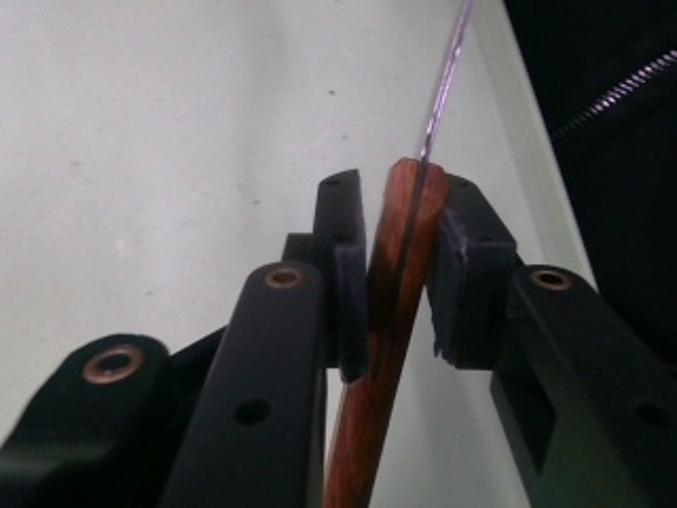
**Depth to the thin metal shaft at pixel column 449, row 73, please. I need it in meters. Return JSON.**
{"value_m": 0.182}

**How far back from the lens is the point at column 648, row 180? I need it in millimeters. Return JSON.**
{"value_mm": 170}

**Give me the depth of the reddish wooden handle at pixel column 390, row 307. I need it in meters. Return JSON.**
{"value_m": 0.089}

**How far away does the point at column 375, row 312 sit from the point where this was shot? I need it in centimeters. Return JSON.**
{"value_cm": 9.0}

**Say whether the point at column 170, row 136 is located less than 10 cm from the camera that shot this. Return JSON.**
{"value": false}

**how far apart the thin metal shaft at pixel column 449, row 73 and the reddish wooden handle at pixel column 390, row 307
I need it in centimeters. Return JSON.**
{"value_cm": 13.0}

